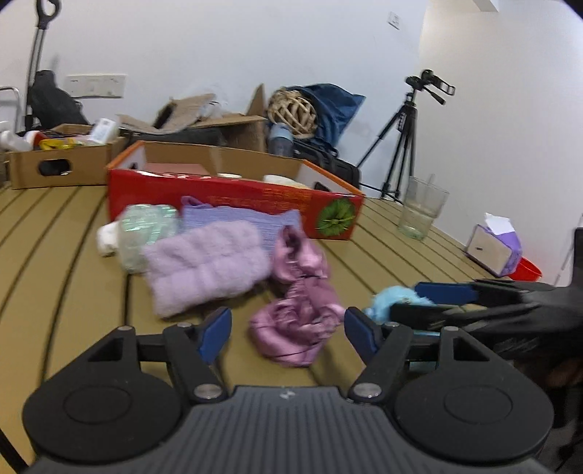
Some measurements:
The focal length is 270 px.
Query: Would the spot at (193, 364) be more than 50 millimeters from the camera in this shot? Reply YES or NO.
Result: YES
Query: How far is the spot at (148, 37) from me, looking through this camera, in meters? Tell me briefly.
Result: The z-distance from the camera to the spot at (148, 37) is 0.676 meters.
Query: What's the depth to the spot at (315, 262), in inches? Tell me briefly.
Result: The depth of the spot at (315, 262) is 8.2 inches.
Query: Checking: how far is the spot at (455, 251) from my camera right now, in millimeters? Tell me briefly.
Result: From the viewpoint of this photo, the spot at (455, 251) is 478 millimeters away.
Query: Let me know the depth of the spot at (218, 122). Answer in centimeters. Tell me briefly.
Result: Looking through the camera, the spot at (218, 122) is about 59.0 centimeters away.
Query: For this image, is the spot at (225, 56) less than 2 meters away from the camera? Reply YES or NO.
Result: YES
